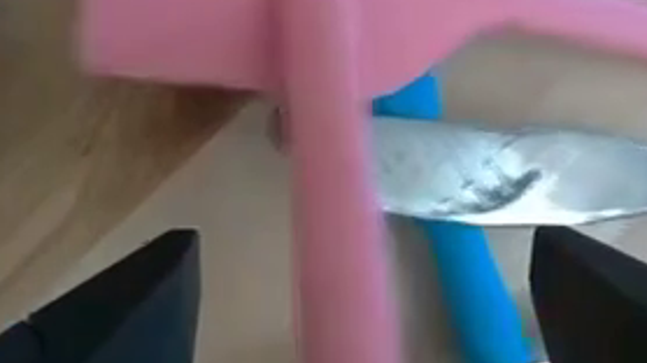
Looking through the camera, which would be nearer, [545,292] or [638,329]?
[638,329]

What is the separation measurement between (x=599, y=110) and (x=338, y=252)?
85 mm

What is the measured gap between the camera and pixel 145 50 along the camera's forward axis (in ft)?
0.316

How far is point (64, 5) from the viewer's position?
0.363 ft

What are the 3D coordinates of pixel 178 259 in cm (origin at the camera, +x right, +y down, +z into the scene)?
(-1.8, 0.9, 9.2)

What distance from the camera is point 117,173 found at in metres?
0.121

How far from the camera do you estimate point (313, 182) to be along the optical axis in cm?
10.7

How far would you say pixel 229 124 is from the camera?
12.7 centimetres

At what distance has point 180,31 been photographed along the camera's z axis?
0.321 ft

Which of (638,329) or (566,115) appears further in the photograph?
(566,115)

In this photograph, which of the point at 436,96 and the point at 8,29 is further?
the point at 436,96

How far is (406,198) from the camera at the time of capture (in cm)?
13.2

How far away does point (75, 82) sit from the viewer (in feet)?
0.375

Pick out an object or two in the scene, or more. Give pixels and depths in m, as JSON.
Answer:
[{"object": "slim pink plastic utensil", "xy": [310, 124], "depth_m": 0.105}]

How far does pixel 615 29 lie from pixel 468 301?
2.37 inches

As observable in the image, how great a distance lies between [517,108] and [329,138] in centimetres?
6.3

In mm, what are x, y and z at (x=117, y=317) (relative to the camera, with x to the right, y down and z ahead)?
(-21, 13, 75)
